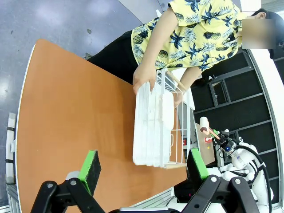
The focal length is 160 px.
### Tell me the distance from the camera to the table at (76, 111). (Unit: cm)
51.5

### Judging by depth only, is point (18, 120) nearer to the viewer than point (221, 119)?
yep

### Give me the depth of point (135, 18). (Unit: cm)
329.9

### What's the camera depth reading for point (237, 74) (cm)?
367.4

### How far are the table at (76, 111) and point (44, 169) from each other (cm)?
22.4

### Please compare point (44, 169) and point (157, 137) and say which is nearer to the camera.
point (44, 169)

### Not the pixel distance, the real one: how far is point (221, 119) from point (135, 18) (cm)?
324.2

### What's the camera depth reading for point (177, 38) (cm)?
73.7

